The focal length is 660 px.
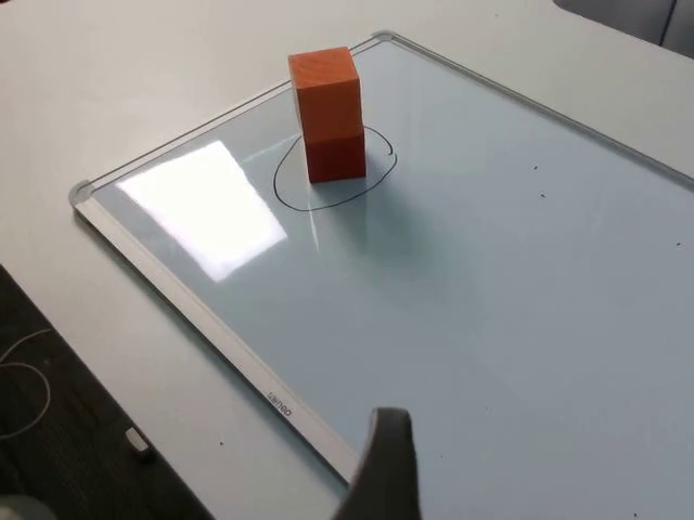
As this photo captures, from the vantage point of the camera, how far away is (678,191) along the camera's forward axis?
56.2 cm

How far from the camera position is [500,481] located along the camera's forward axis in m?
0.392

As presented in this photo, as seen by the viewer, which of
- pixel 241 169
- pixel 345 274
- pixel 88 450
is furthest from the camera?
pixel 88 450

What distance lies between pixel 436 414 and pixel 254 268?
0.607 ft

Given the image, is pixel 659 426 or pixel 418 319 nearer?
pixel 659 426

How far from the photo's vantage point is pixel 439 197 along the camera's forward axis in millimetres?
565

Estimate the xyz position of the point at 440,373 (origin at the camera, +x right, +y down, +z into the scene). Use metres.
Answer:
(0.064, 0.064, 0.445)

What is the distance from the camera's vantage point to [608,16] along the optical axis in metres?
0.838

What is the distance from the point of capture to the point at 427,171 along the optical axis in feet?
1.931

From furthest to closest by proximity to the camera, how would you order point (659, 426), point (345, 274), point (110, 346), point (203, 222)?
point (203, 222), point (345, 274), point (110, 346), point (659, 426)

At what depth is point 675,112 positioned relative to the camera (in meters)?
0.648

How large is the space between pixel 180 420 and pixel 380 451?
353mm

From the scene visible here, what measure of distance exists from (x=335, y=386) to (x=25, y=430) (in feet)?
3.536

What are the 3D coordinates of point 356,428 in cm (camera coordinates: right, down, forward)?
(0.7, 9.5, 41.8)

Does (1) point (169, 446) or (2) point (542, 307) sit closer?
(1) point (169, 446)

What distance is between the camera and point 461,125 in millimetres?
634

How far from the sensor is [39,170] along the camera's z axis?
23.97 inches

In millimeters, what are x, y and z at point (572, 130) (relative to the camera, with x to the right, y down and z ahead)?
(212, -140, 626)

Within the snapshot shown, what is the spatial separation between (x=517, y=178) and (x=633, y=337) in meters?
0.181

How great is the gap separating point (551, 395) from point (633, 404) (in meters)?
0.051

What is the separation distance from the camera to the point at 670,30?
788 mm

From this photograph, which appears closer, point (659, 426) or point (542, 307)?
point (659, 426)

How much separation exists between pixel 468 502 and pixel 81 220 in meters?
0.386
